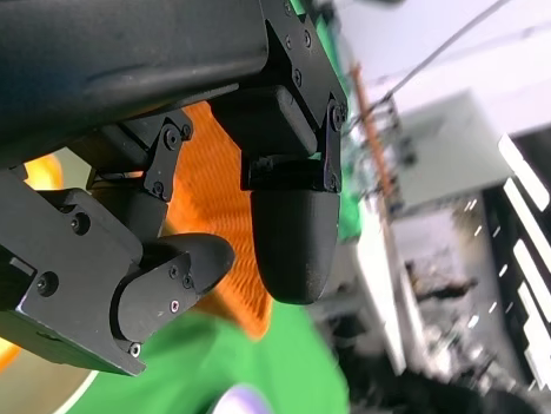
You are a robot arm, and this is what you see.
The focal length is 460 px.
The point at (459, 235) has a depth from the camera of 20 feet.
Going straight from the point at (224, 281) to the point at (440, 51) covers 6 feet.
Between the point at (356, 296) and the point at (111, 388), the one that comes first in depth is the point at (111, 388).
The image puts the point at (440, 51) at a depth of 6 feet.
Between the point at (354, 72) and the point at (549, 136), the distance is 15 feet.
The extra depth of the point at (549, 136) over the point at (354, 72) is 12 feet.
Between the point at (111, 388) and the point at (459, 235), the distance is 21 feet.
